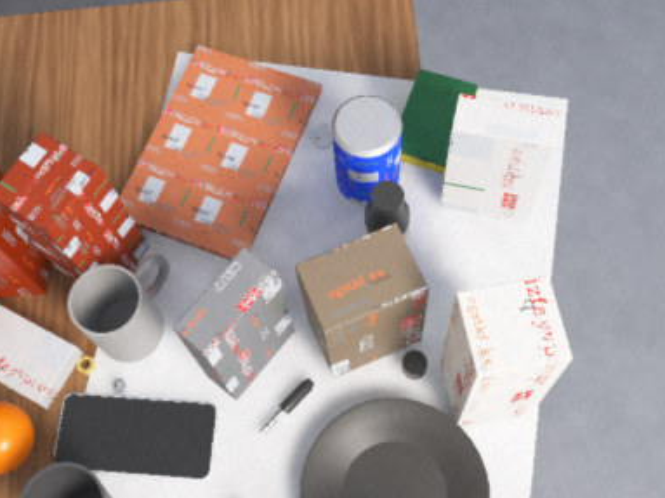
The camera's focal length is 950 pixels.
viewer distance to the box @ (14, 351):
921 mm
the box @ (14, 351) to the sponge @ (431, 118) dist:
483 mm
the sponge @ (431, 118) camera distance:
995 mm
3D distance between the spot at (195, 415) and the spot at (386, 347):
194 mm
